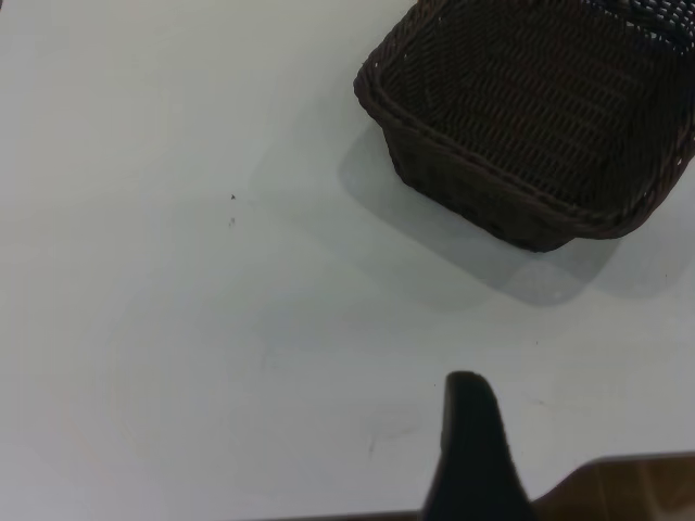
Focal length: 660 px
How far back from the lens is the basket near (477,195)? (Unit: millimetres)
433 mm.

Range to the surface at (464,116)? (Unit: millimetres)
513 mm.

Depth estimate for the surface at (232,353), please. (Unit: millimetres)
449 mm.

I want the one farther from the camera, the surface at (589,456) or the surface at (257,113).
The surface at (257,113).

